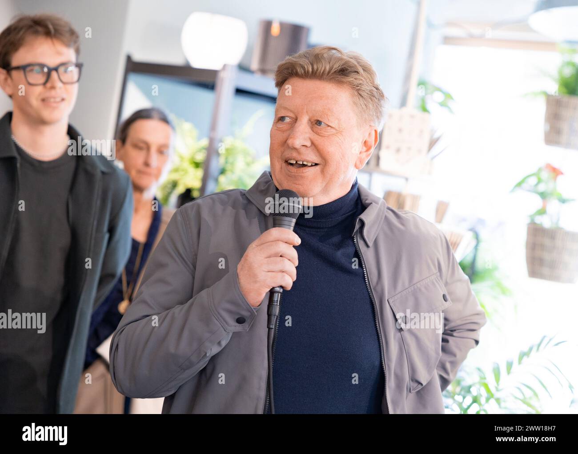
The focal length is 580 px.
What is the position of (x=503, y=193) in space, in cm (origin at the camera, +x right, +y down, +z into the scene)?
(124, -20, 337)

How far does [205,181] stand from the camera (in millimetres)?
3254

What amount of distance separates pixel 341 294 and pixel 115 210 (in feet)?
4.19

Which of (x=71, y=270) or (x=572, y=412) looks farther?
(x=572, y=412)

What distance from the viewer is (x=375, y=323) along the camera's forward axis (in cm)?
126

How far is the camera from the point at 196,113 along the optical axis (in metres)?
3.43

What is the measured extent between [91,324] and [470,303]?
5.07 ft

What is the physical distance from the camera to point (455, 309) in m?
1.50

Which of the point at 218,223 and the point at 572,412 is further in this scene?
the point at 572,412

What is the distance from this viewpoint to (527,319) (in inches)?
112

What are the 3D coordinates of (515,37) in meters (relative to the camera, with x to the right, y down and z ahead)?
(1.45, -1.21, 3.71)

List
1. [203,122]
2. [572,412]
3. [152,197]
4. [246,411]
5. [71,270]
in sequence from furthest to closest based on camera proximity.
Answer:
[203,122] > [152,197] > [572,412] > [71,270] > [246,411]

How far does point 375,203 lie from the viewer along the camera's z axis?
140cm

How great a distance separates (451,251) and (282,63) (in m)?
0.65

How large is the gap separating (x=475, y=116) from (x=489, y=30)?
2.45 feet

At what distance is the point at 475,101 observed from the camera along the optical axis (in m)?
3.60

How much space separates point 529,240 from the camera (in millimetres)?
2770

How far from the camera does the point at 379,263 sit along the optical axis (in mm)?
1313

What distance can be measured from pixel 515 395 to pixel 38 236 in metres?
2.07

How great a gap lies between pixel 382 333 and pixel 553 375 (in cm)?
164

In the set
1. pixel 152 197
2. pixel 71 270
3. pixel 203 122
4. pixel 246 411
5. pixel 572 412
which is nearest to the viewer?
pixel 246 411
